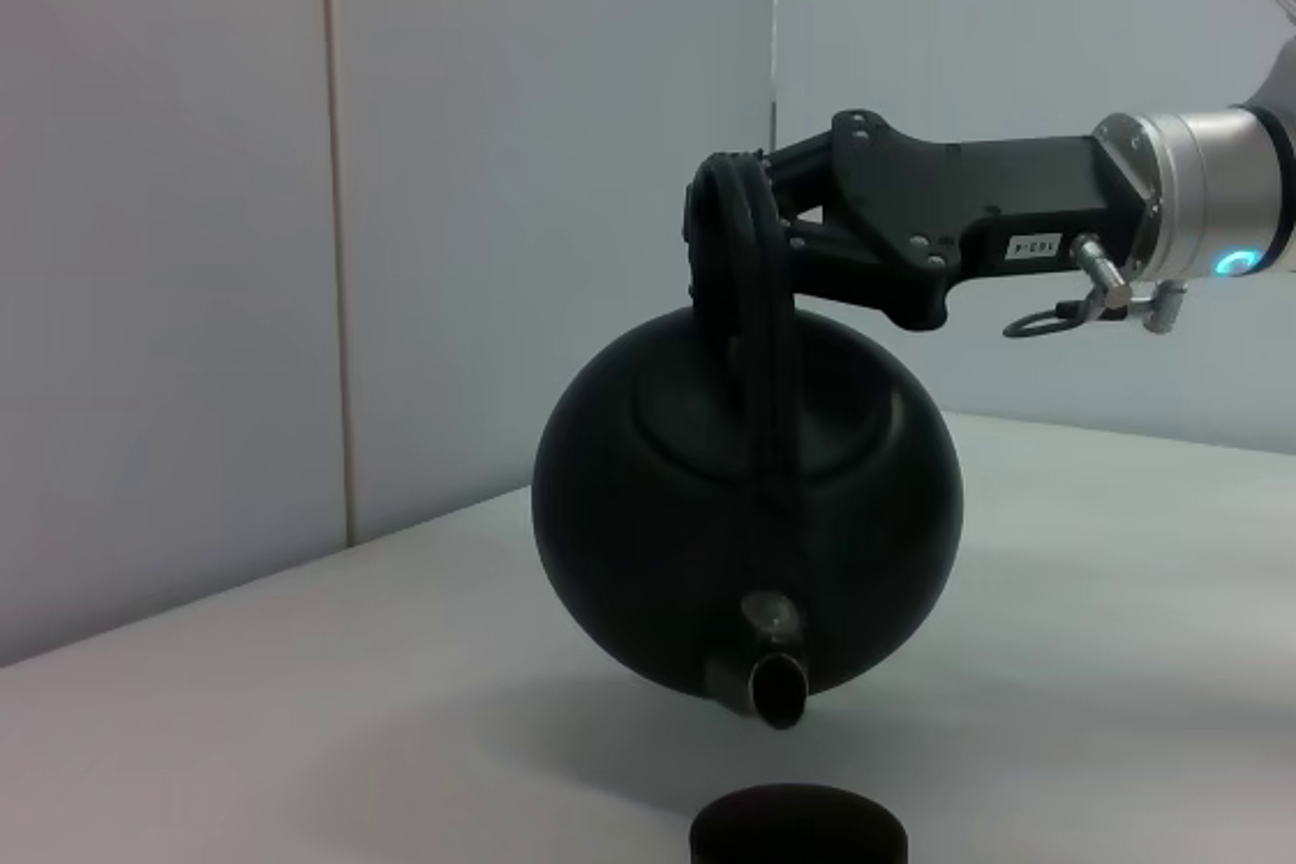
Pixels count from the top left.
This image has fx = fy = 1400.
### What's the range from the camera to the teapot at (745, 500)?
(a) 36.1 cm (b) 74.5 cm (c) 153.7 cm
(a)

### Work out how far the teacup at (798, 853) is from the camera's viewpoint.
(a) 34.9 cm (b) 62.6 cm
(a)

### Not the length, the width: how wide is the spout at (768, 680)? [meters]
0.015 m

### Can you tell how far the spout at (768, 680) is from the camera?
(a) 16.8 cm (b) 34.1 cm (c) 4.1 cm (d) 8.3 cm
(b)

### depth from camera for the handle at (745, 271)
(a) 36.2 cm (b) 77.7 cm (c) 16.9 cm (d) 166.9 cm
(a)

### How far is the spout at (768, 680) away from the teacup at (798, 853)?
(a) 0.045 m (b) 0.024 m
(a)

